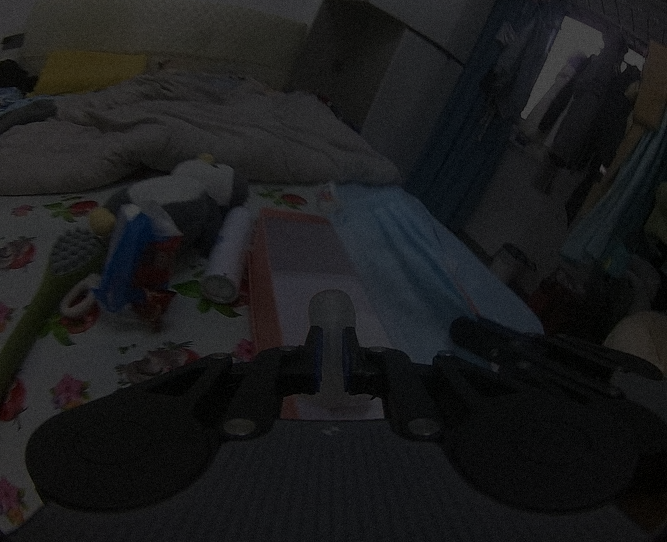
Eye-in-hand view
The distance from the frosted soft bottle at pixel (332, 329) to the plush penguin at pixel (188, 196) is 0.40 m.
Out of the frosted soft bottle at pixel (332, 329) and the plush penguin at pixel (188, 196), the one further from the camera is the plush penguin.
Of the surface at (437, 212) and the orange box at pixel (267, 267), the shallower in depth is the orange box at pixel (267, 267).
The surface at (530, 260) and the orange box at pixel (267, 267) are 2.26 m apart.
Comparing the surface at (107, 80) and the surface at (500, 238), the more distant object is the surface at (500, 238).
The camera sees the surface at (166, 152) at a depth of 0.58 m.
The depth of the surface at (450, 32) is 1.63 m.
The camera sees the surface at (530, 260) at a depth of 2.00 m.
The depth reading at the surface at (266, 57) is 1.65 m.
